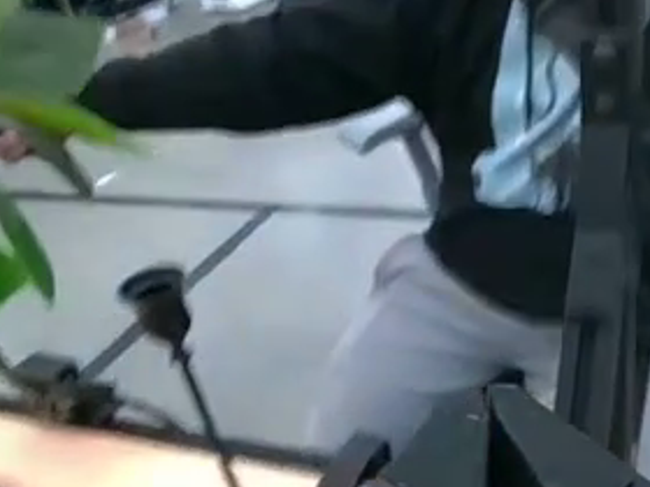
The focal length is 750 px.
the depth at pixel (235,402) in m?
About 1.94 metres

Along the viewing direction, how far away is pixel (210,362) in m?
About 2.11 metres

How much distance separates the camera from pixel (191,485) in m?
About 0.54 metres

